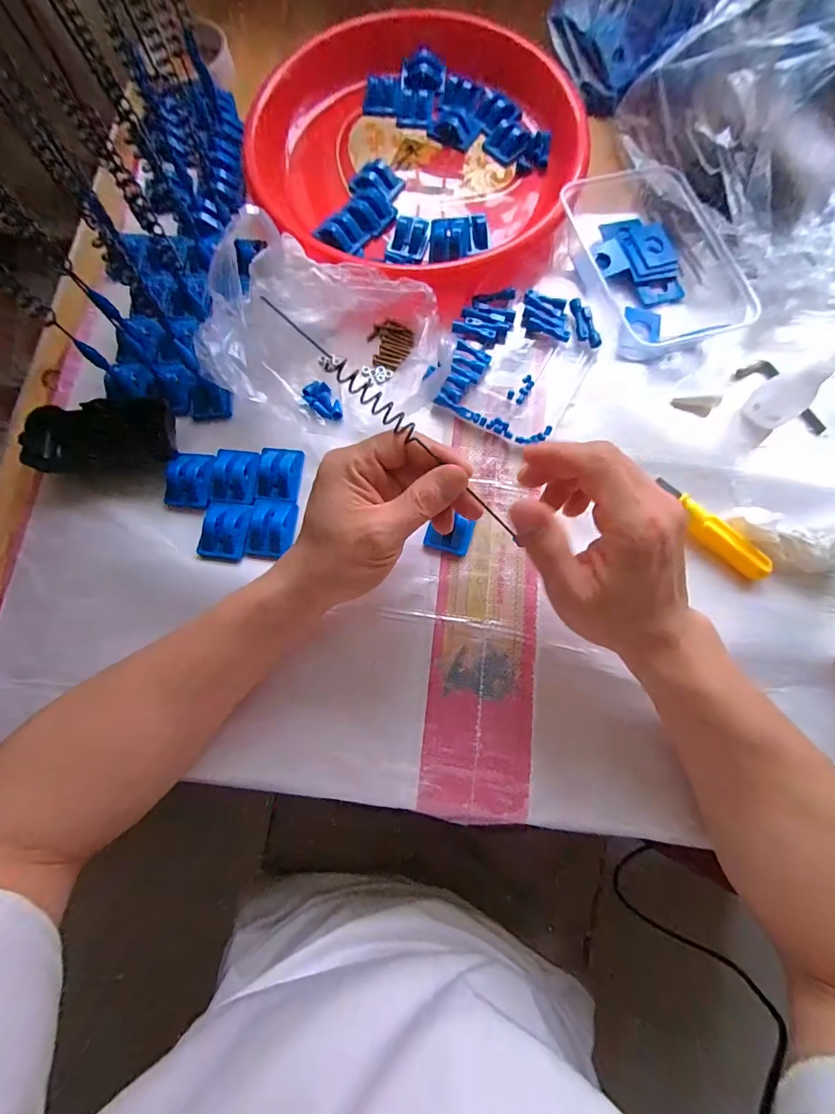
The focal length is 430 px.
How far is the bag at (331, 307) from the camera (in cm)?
33.9
